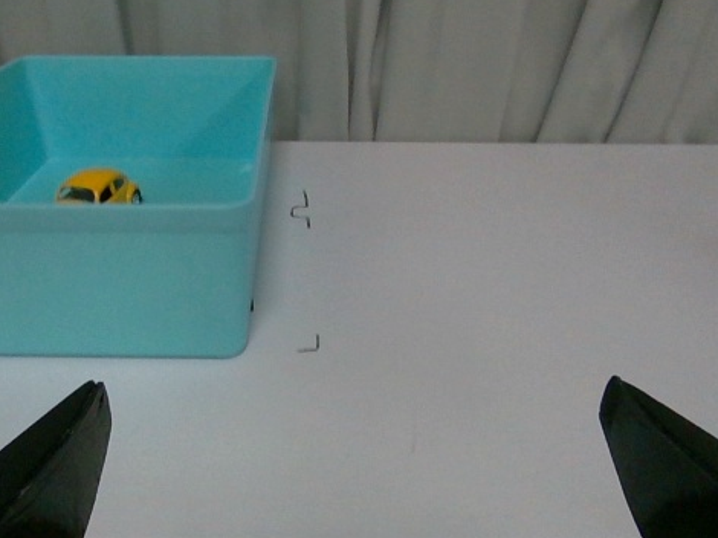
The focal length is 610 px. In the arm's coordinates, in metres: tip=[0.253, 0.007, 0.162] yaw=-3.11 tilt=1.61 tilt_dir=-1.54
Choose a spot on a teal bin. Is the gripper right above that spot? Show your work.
Teal bin: at (113, 272)
Where the gripper would land: below the image
Error right in the image ≈ -0.103 m
Error up in the image ≈ 0.207 m
Image right, in the arm's axes = (cos(yaw), sin(yaw)) = (cos(-3.11), sin(-3.11)) = (-1.000, -0.032)
Image up, in the arm's axes = (-sin(yaw), cos(yaw)) = (0.032, -1.000)
Move = error right × image right + error up × image up = -0.103 × (-1.000, -0.032) + 0.207 × (0.032, -1.000) = (0.110, -0.204) m
Target = tip + move = (0.253, 0.007) + (0.110, -0.204) = (0.363, -0.197) m
Distance to move = √(0.110² + (-0.204)²) = 0.232 m
Lined up (within 0.02 m)? 0.232 ≥ 0.02, so no
